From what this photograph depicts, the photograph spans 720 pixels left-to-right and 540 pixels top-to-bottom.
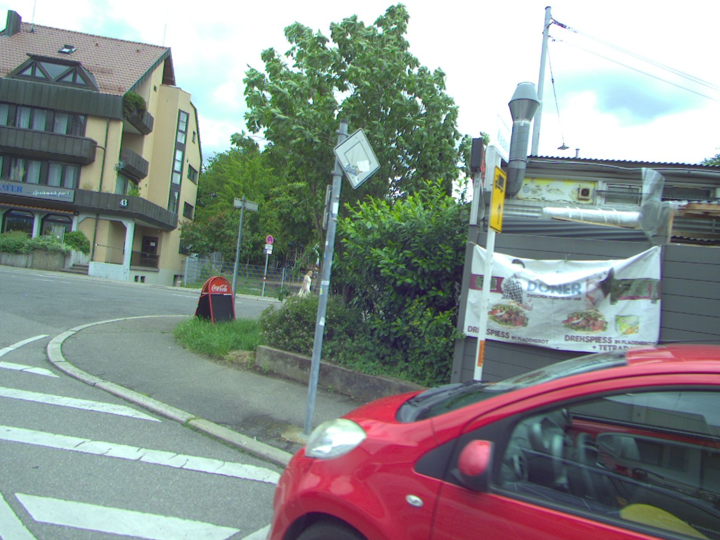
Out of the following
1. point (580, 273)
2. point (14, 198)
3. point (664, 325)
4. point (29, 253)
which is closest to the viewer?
point (664, 325)

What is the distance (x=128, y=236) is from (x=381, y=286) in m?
24.4

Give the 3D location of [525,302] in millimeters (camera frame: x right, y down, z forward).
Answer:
(1710, 322, 4501)

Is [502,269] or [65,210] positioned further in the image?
[65,210]

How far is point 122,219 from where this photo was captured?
86.6 feet

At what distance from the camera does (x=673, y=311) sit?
3951 millimetres

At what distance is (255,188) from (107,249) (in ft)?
39.3

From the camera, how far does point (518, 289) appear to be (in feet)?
14.9

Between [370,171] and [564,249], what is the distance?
2.13 meters

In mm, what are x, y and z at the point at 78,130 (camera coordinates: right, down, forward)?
(-16349, -7808, 26807)

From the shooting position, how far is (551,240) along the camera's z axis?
18.4ft

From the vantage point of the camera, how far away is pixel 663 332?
3943 millimetres

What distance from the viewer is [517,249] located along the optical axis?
4.74m

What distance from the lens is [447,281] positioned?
558 centimetres

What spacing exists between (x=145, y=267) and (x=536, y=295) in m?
29.1

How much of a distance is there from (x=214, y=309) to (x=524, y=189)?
5812 millimetres

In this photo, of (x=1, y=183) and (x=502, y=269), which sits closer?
(x=502, y=269)

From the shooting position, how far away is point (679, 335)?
154 inches

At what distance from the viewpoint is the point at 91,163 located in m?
26.3

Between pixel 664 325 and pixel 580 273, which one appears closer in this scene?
pixel 664 325

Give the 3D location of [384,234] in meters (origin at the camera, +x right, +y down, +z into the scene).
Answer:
(0.34, -0.46, 5.95)

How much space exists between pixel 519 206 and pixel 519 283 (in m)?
2.37

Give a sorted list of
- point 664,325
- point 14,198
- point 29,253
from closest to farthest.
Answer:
point 664,325 < point 29,253 < point 14,198
